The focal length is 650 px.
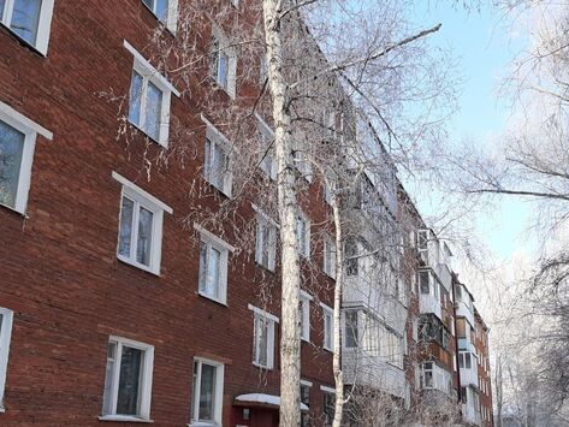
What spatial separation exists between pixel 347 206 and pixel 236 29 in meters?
4.59

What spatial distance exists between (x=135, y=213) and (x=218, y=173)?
6.74 ft

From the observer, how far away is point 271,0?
9.01 meters

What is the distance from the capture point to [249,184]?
10.6 metres

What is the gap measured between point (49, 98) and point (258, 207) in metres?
3.78

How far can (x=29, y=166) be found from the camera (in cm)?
892

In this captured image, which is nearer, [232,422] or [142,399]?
[142,399]

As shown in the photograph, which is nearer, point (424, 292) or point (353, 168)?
point (353, 168)

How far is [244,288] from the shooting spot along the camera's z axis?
1542cm

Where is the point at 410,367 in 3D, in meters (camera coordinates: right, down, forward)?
(4.97, 6.06, 25.74)

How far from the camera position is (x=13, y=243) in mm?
8434

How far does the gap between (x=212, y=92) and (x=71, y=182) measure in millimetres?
5235

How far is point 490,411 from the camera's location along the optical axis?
215 feet

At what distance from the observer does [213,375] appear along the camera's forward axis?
13838mm

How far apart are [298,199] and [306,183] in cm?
51

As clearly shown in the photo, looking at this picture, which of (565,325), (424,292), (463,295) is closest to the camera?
(565,325)

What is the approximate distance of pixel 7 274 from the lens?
826 centimetres

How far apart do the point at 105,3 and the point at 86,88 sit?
5.94ft

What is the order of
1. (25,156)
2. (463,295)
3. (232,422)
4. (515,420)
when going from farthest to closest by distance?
1. (515,420)
2. (463,295)
3. (232,422)
4. (25,156)

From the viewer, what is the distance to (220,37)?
10.4 m

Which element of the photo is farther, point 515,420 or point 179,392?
point 515,420

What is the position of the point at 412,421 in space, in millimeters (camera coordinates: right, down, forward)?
(3458, 5648, 17750)

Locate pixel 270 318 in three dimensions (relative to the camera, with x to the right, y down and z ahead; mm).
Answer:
(-371, 2682, 16683)
